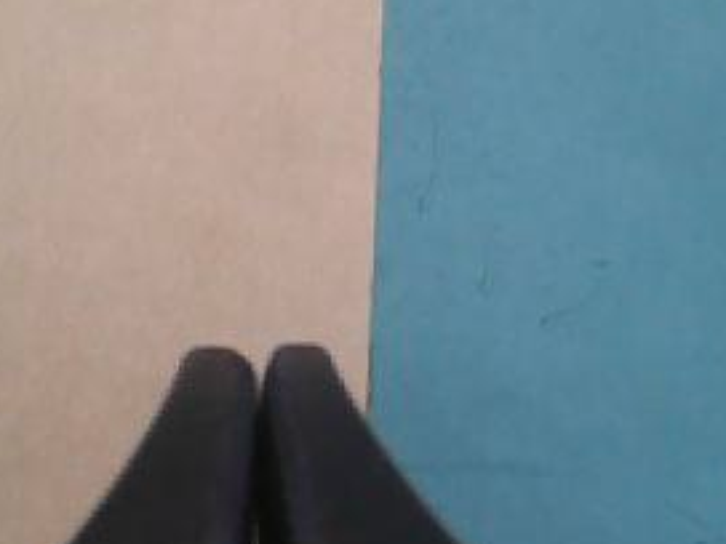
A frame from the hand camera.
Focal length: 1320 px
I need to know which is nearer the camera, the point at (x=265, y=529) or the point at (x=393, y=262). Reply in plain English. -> The point at (x=265, y=529), it seems.
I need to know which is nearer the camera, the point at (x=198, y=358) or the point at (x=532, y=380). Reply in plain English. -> The point at (x=198, y=358), it seems.
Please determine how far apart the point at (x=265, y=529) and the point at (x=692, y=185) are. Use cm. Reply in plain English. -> I'd say 23.7 centimeters.
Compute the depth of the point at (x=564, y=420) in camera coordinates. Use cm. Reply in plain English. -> Approximately 30.7 centimeters.
